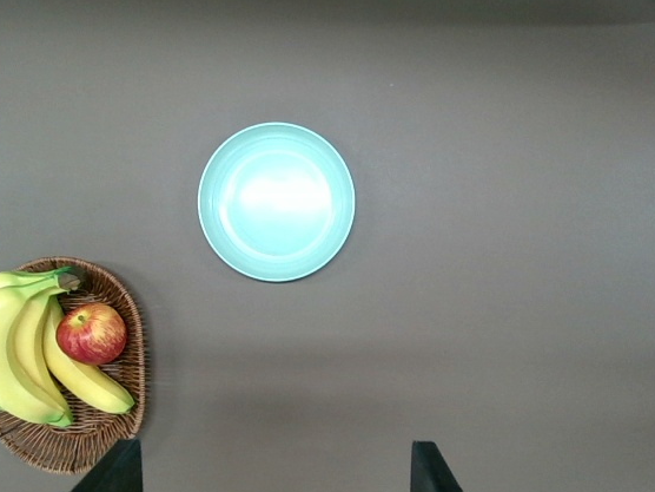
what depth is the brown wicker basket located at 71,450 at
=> 59.8 cm
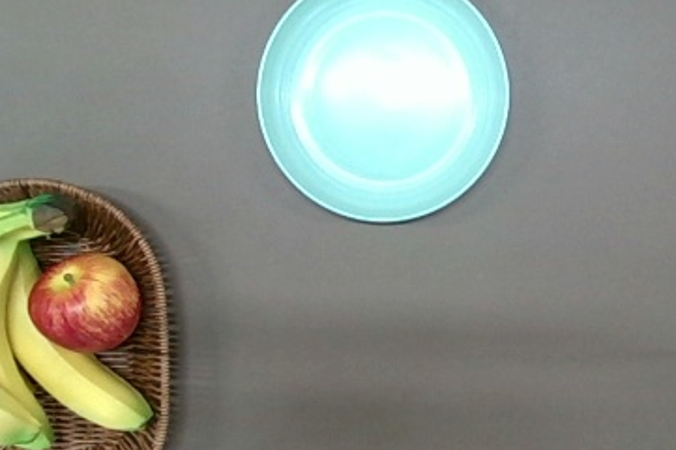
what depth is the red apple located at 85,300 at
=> 52.7 cm
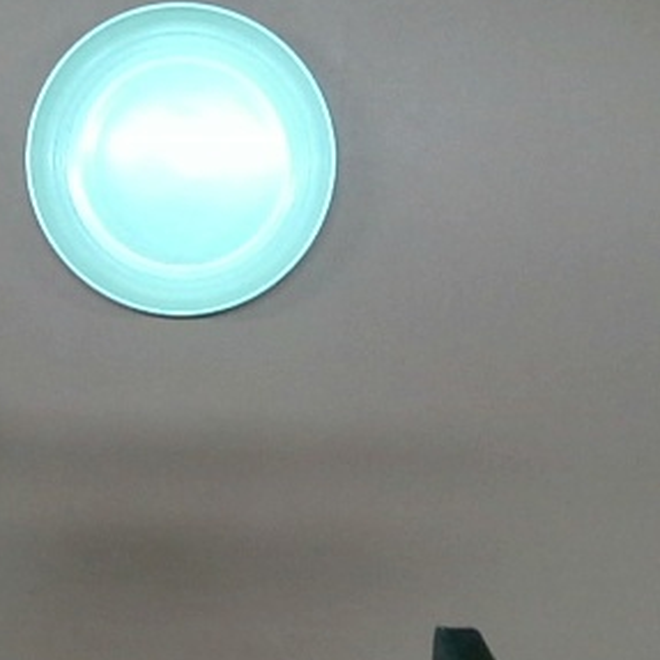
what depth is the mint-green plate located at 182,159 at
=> 58.2 cm
